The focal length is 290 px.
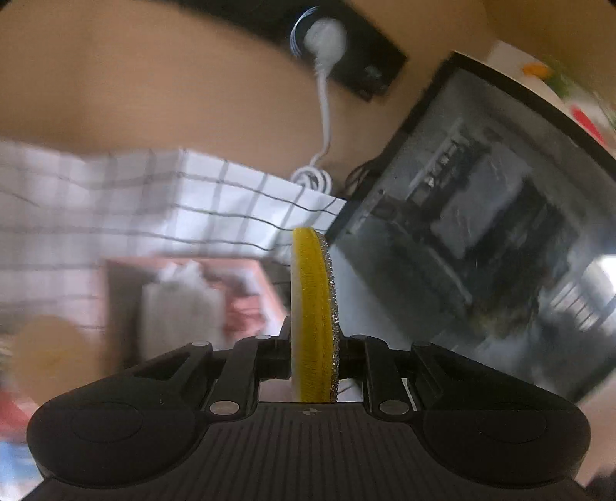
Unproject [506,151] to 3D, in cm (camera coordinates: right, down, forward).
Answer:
(20.8, -11.5, 23.1)

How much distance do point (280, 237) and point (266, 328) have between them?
0.122 m

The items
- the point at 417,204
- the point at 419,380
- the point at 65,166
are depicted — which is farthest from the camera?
the point at 417,204

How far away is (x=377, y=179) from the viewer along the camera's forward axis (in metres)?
0.341

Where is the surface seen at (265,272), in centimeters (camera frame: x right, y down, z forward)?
(-4.9, 1.3, 35.6)

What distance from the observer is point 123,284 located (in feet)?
0.743

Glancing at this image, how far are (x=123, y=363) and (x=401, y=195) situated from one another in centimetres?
32.9

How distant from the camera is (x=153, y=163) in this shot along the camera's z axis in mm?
243

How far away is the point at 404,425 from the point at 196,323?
0.784ft

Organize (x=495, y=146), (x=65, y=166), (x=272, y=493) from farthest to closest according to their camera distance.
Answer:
(x=495, y=146) > (x=65, y=166) > (x=272, y=493)

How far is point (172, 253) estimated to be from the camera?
0.297 m

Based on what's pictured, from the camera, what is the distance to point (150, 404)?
57mm

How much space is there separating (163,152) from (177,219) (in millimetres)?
80

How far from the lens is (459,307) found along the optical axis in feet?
0.917

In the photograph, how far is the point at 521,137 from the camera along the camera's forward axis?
21.4cm

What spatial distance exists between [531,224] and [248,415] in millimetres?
296

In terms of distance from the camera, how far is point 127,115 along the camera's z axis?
21.2 cm

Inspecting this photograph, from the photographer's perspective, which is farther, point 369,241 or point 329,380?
point 369,241

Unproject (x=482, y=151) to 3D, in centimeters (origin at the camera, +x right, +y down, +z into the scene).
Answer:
(18.8, -11.7, 25.0)

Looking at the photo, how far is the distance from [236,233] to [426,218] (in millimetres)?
225

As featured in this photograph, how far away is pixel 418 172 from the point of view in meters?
0.305

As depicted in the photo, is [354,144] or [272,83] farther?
[354,144]

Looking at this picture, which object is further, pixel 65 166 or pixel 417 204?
pixel 417 204
